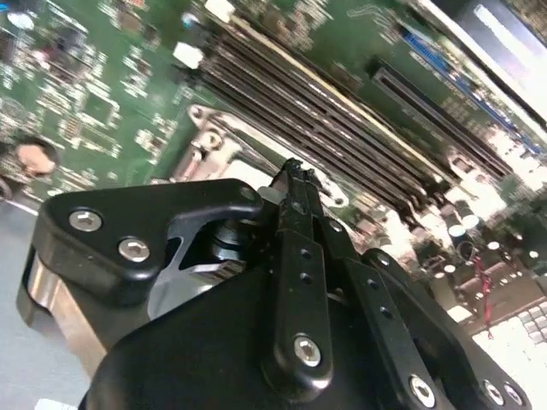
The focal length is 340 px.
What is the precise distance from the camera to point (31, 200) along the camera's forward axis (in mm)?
220

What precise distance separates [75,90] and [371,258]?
0.543ft

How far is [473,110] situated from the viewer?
162mm

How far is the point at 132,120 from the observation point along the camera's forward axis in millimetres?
180

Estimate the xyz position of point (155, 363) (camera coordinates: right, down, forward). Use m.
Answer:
(-0.019, 0.026, 0.056)

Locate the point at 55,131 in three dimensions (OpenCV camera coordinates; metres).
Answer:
(-0.122, -0.040, 0.189)

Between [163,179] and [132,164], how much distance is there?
0.020m

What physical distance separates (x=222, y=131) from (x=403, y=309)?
120 millimetres

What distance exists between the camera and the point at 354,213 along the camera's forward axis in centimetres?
20.6

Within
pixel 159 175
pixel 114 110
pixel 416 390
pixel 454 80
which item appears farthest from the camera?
pixel 159 175

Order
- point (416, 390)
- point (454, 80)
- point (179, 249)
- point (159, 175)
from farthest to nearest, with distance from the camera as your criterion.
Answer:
point (159, 175) > point (454, 80) > point (179, 249) > point (416, 390)

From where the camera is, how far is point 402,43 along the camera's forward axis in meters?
0.147

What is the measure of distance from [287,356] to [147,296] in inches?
1.30

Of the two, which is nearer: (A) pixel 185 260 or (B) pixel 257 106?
(A) pixel 185 260

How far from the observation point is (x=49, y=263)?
0.225 ft

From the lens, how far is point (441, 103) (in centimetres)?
16.1

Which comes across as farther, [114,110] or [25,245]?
[25,245]

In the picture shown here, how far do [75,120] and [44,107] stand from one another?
0.017m

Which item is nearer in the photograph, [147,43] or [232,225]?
[232,225]

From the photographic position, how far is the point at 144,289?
0.069m

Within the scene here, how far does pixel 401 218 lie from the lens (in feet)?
0.640

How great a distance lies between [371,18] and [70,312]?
150 millimetres

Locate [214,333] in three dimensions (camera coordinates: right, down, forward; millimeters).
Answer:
(-11, 25, 66)
